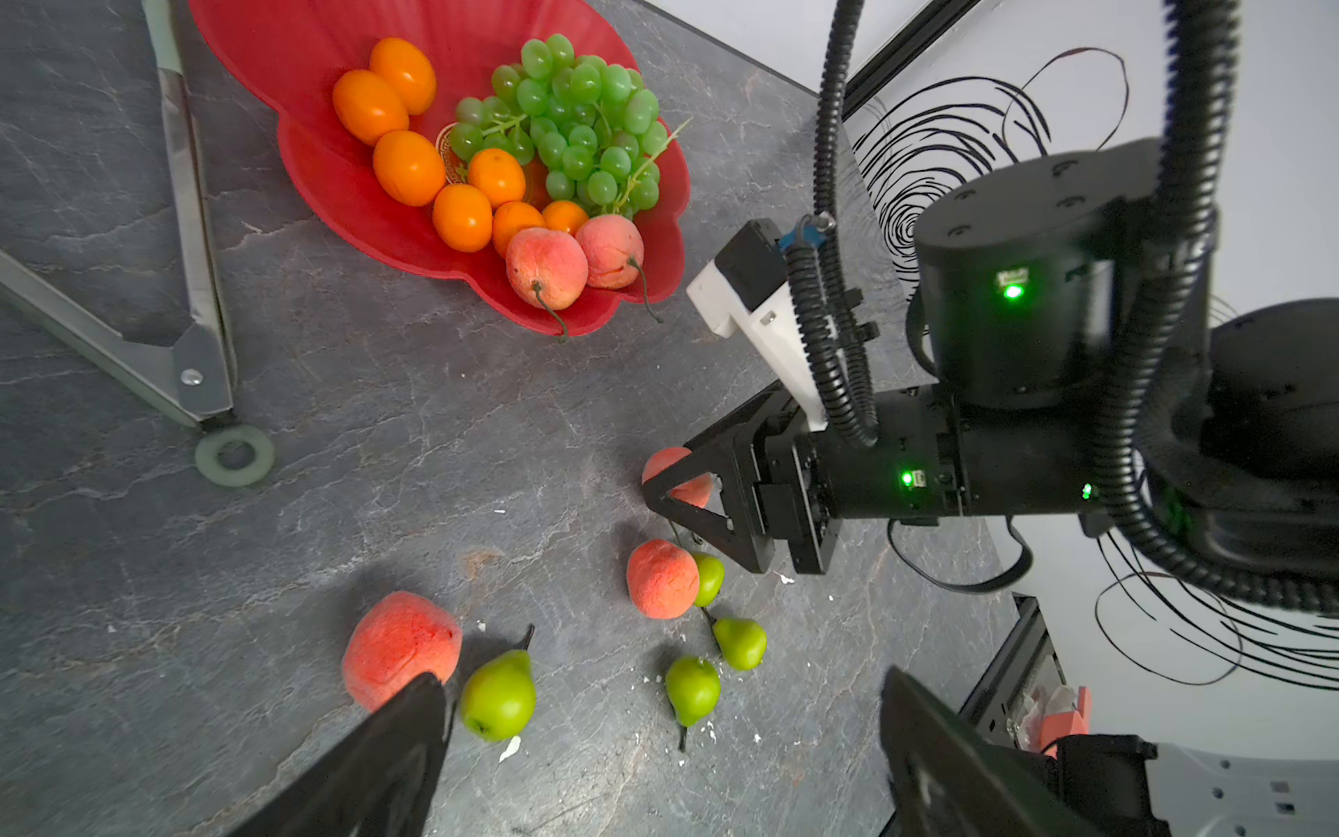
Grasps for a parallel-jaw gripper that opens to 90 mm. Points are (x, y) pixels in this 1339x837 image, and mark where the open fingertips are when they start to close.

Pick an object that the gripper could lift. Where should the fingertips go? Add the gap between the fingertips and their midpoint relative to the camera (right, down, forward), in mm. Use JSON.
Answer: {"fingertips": [[648, 732], [712, 647]], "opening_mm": 61, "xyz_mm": [10, 145, 278]}

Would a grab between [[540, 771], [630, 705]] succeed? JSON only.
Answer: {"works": false, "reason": "misses"}

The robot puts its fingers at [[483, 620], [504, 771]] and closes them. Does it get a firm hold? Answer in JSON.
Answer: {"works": true}

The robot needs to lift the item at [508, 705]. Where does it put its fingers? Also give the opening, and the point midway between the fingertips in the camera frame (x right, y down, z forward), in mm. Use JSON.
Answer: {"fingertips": [[457, 763], [522, 624]], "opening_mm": 57, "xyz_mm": [-81, 115, 218]}

